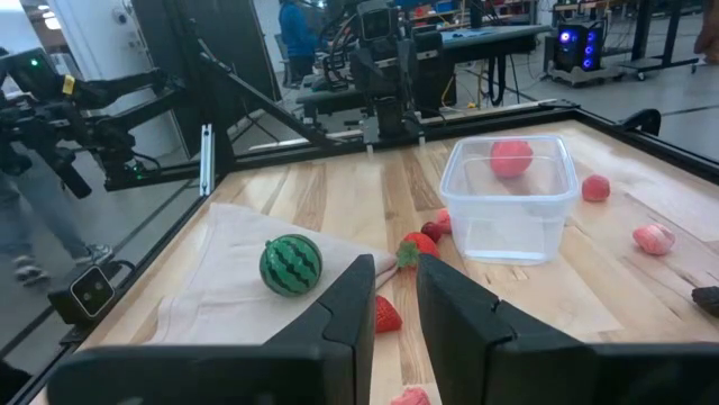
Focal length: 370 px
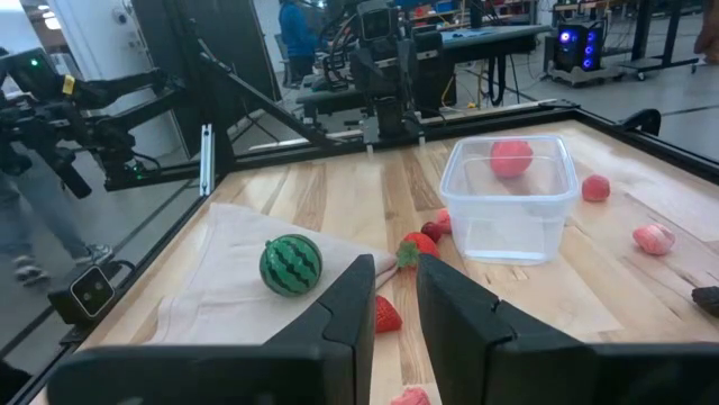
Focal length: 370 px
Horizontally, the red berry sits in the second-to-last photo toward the right.
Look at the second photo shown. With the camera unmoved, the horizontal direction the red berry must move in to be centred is left.
